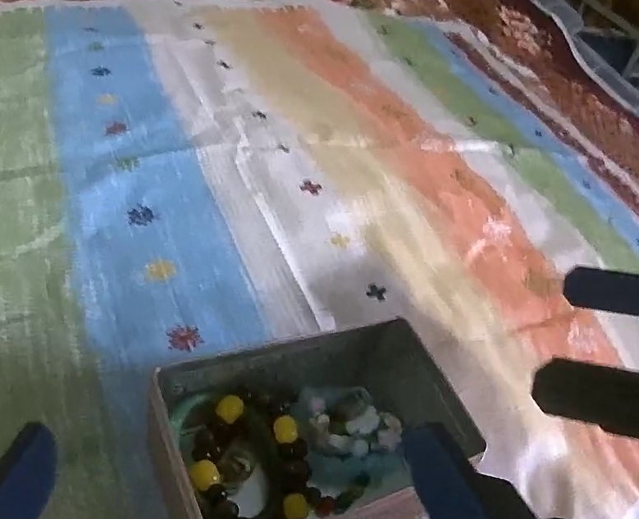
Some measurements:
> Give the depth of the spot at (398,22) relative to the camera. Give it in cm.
About 85.2 cm
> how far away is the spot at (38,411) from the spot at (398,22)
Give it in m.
About 0.863 m
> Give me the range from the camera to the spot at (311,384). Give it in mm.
About 281 mm
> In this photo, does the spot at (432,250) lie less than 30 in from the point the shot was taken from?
Yes
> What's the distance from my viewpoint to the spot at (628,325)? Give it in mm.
About 450 mm
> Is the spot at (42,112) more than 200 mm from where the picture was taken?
Yes
